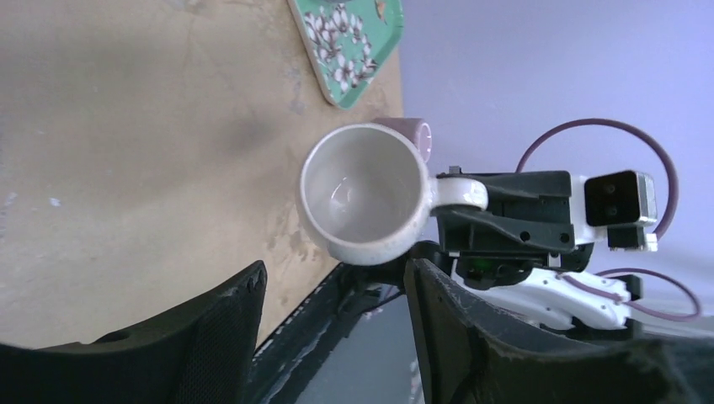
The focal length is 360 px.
Please find the distance between the white mug at (370, 195) and the gripper's fingertips. Answer in cm. Return JSON.

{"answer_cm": 10.8}

